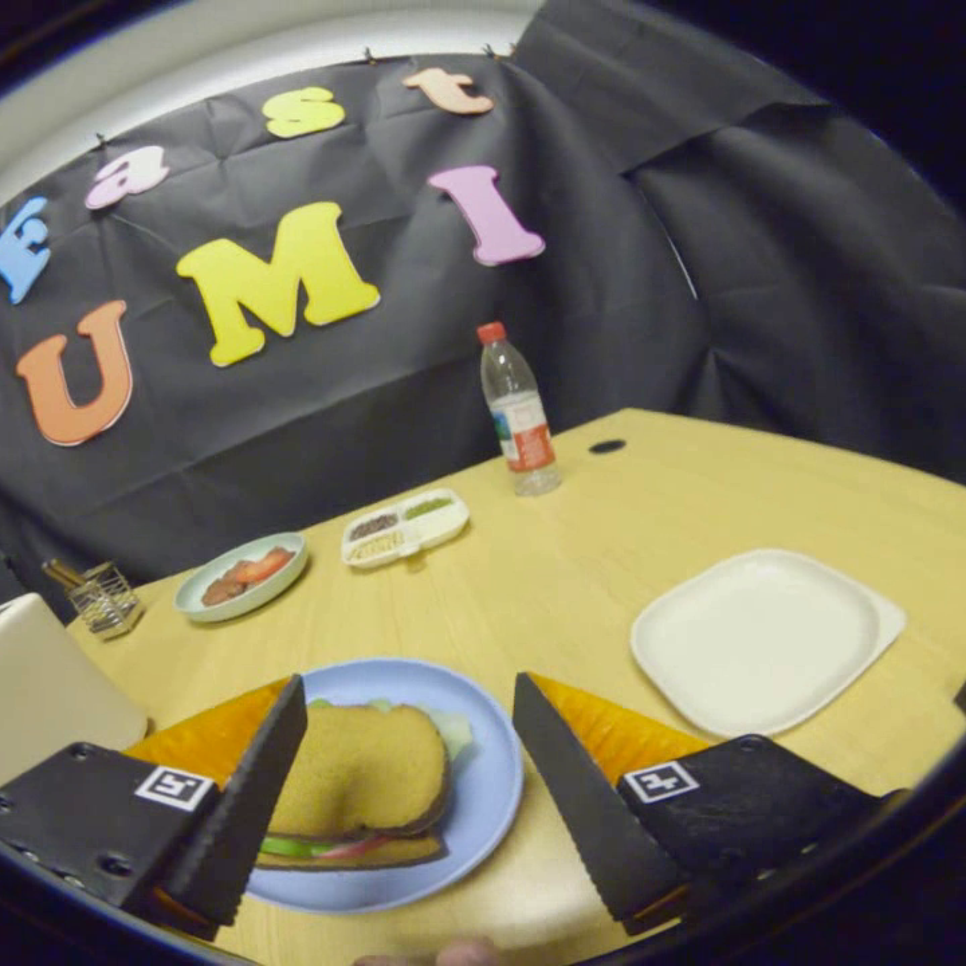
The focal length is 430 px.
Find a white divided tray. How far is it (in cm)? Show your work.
Location: (405, 526)
Endpoints: (340, 553), (466, 506)
Size in the image = √((466 - 340)² + (553 - 506)²) = 134 px
Real size ≈ 17.2 cm
Depth = focal length × real size / size in the image = 430 × 17.2 / 134 = 55.2 cm
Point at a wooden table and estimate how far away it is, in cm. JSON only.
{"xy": [569, 577], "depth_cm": 33.6}
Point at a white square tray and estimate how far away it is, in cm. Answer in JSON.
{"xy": [764, 640], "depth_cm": 16.7}
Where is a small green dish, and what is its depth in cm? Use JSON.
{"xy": [243, 577], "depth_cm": 53.5}
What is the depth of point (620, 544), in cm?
35.1
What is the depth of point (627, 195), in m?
0.70
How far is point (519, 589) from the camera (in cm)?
34.6
